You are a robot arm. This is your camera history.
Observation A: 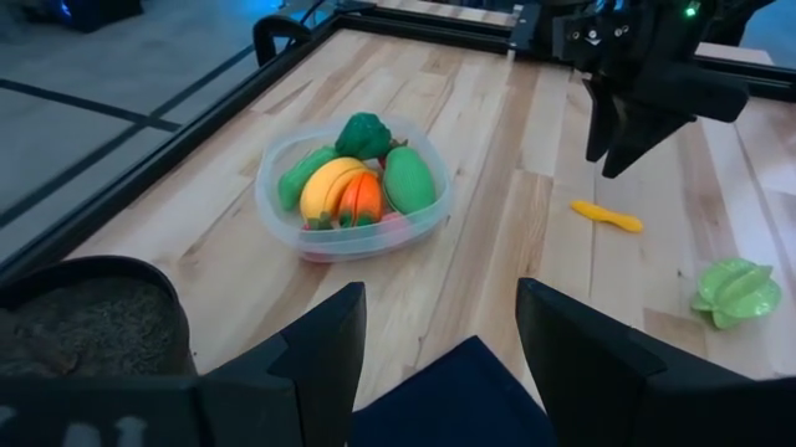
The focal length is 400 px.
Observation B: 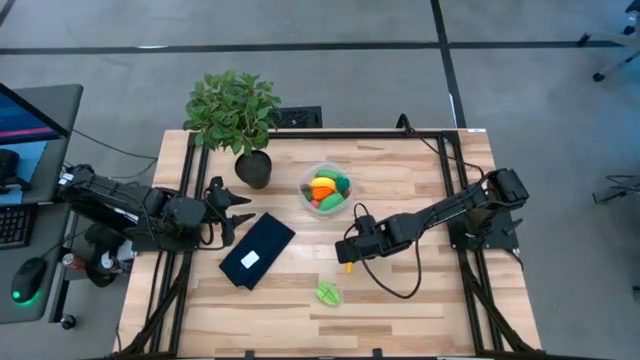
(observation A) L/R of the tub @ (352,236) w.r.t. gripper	left
